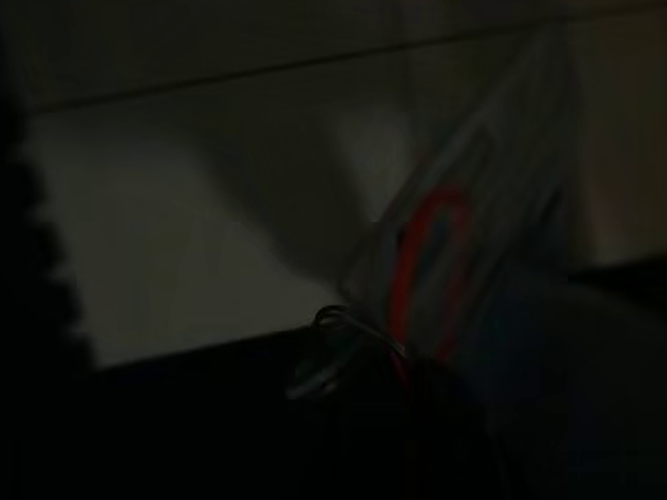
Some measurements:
<question>So how far away from us is the spot at pixel [386, 347] in this picture?</question>
<answer>Roughly 12.7 cm from the viewpoint.</answer>
<question>how far away is the spot at pixel [498, 442] from the spot at pixel [417, 87]</question>
<answer>They're about 50.9 cm apart.</answer>
<question>Camera-to-spot at pixel [401, 110] range?</question>
<answer>Approximately 56.7 cm.</answer>
